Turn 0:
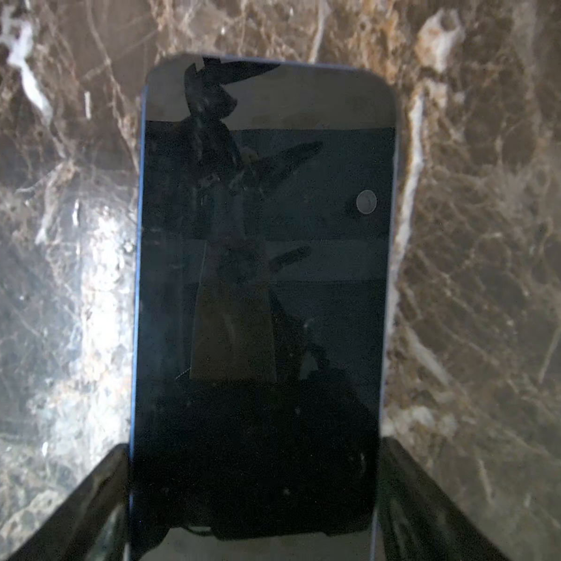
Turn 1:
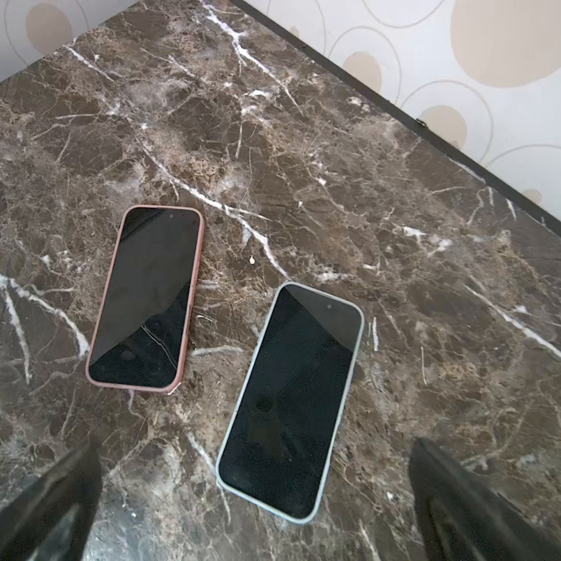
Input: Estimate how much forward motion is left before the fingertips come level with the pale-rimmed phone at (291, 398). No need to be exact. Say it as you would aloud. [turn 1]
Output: one hundred nine millimetres
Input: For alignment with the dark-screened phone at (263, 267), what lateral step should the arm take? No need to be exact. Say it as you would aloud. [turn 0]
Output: four millimetres to the right
